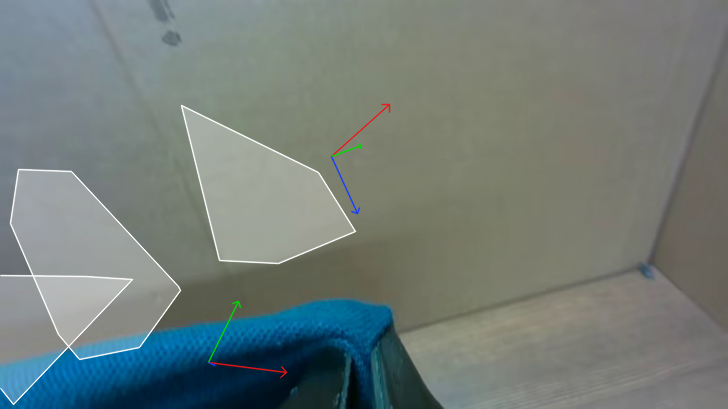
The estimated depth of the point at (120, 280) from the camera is 45.4 centimeters.
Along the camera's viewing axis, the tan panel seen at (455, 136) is 42.8 centimeters out.
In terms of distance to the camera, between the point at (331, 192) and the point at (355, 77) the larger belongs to the point at (331, 192).
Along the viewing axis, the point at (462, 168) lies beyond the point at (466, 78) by 6.3 centimeters.
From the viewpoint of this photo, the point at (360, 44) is 35.3 centimeters away.
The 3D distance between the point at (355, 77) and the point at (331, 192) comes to 13.6 centimeters.
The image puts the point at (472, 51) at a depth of 37.6 centimeters.
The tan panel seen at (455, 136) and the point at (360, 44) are 15.3 centimeters apart.
